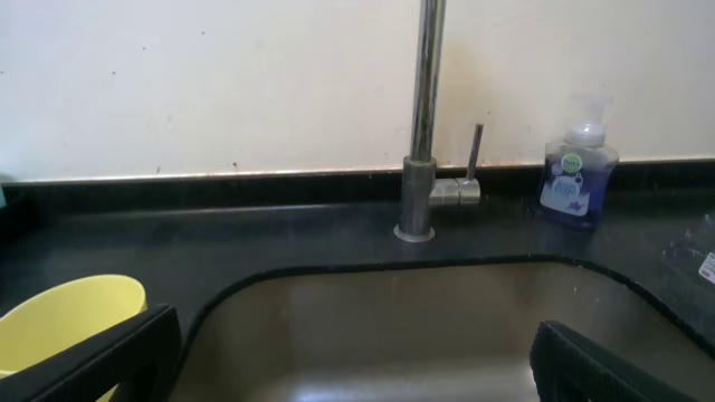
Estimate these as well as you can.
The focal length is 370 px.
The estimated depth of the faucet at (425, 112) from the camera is 372 millimeters.
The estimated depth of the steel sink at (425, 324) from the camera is 398 millimeters.
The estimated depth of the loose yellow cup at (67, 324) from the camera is 227 millimeters.
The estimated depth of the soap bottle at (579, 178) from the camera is 447 millimeters.
